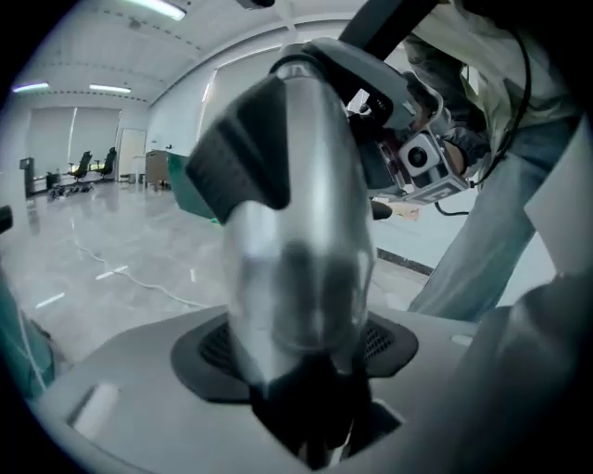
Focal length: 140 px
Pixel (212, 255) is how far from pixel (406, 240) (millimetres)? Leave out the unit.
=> 1554
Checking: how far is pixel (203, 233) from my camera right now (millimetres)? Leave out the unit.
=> 902
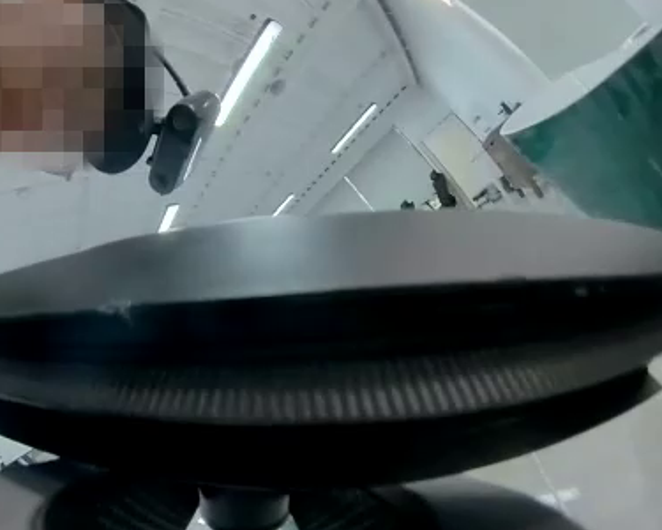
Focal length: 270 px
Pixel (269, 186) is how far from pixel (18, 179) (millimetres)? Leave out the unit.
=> 4372
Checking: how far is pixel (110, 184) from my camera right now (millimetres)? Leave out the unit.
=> 2331
